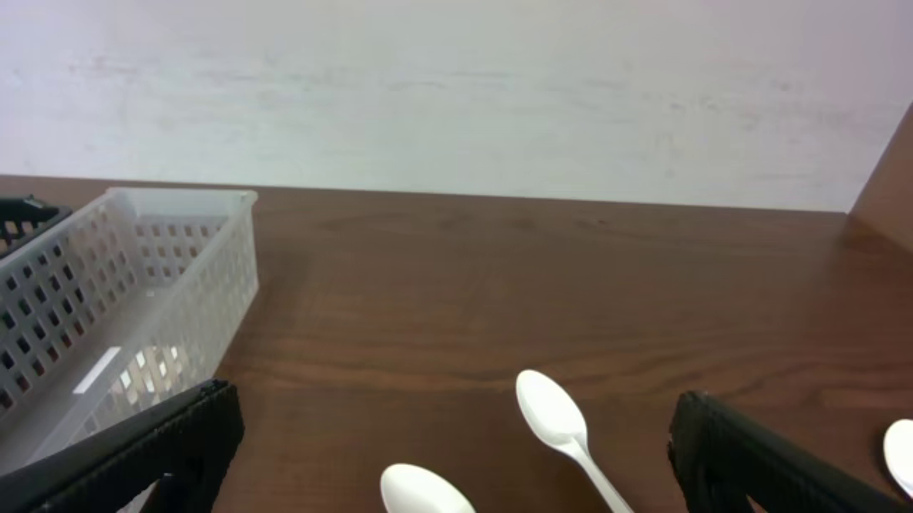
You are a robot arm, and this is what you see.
The arm's lateral step to align the jaws with the white spoon seen at 552,415 is six centimetres to the right.
To line up with the black basket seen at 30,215, the gripper must shift left.
Ignoring sideways offset, the black basket is ahead of the fingertips along the approach axis by twenty-six centimetres.
The forward offset of the white spoon seen at 552,415 from the gripper's fingertips along the gripper's axis is fifteen centimetres.
